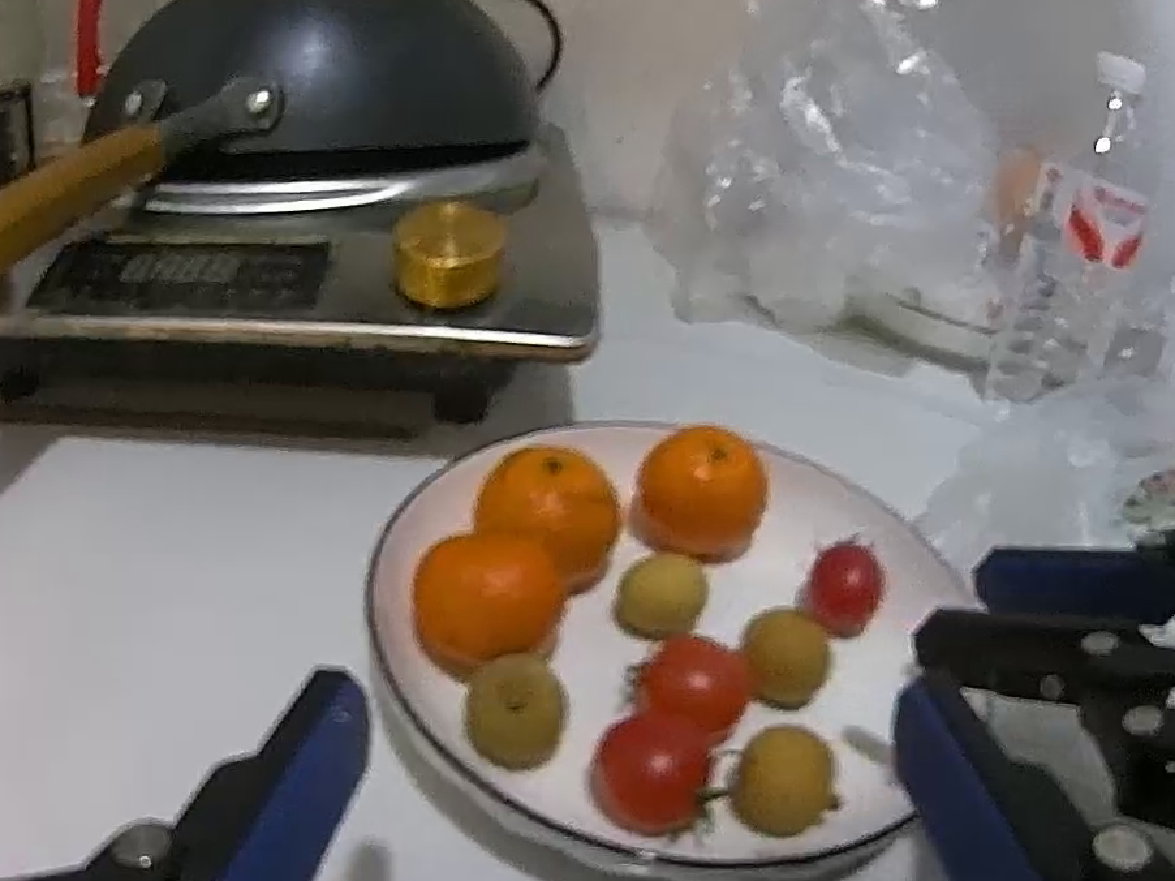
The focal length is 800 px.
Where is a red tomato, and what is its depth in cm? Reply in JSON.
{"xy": [649, 778], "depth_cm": 16.5}
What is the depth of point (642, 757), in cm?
16.8
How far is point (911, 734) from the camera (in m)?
0.109
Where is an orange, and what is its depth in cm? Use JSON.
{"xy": [555, 497], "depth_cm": 22.5}
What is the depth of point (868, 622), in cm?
24.0
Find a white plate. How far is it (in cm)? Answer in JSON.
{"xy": [816, 508], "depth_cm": 27.6}
